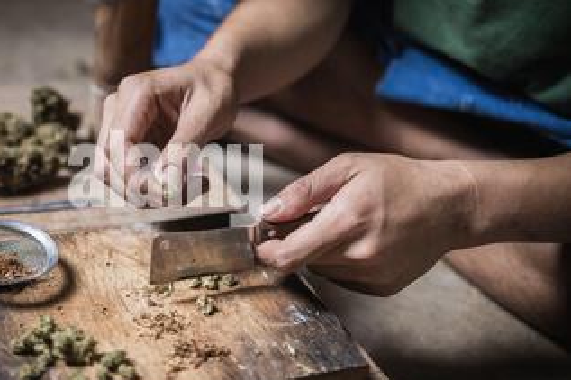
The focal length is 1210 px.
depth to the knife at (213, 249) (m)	0.827
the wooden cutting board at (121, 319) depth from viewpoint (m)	0.807
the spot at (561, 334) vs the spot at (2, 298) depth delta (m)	0.186
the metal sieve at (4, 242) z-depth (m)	0.857
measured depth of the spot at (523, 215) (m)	0.848
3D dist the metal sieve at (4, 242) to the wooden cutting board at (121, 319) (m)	0.110
